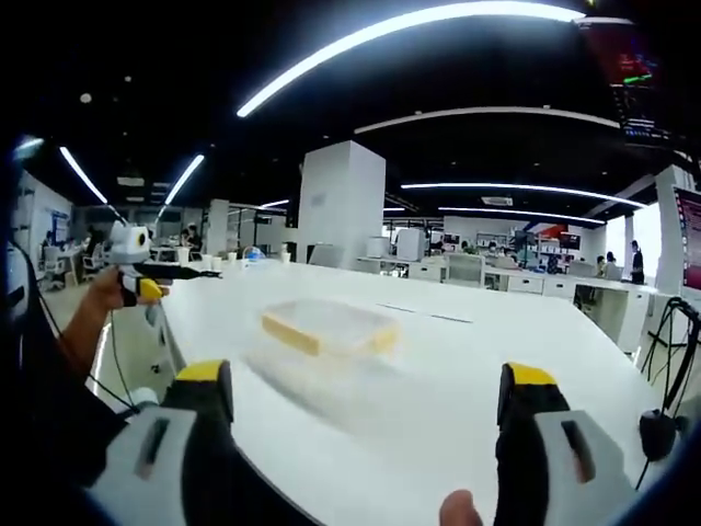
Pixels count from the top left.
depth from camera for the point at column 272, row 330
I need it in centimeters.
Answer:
About 29.5 cm.
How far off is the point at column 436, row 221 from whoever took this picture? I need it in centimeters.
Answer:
About 542.1 cm.
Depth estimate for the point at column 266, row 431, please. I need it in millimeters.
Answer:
About 176 mm.
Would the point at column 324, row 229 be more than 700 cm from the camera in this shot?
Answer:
Nope.
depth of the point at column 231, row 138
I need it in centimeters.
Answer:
About 308.0 cm.
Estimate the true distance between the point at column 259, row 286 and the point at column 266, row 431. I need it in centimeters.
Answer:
About 75.8 cm.
